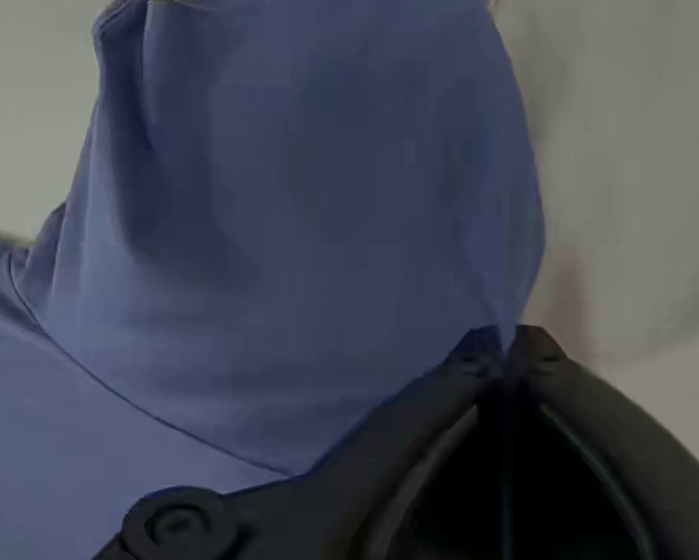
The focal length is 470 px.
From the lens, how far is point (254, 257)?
0.450 ft

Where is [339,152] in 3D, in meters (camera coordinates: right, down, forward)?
(-0.004, -0.037, 0.137)

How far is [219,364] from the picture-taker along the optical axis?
0.444 ft

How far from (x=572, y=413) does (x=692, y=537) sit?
3.1 centimetres

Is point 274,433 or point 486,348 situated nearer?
point 486,348

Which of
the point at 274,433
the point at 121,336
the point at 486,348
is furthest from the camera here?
the point at 121,336

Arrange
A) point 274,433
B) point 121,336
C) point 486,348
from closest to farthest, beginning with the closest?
point 486,348 → point 274,433 → point 121,336

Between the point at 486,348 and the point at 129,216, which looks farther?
the point at 129,216

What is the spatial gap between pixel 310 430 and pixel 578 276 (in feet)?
0.27

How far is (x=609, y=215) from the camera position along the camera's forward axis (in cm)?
11.6

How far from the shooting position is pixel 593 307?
0.11 m

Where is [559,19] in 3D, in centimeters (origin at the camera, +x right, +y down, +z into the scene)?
(6.9, -8.8, 13.1)

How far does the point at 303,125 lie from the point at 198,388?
0.08 m

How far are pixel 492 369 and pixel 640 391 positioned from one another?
0.05 metres

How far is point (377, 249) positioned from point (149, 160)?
85 millimetres

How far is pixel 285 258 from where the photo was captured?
0.440 ft

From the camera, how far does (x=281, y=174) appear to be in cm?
14.0

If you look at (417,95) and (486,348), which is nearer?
(486,348)

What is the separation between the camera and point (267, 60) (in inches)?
5.89

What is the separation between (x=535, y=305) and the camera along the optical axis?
0.391ft

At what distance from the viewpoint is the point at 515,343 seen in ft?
0.33

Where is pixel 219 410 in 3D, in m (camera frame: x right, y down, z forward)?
(-0.038, 0.038, 0.135)

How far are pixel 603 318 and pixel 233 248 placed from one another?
105 mm
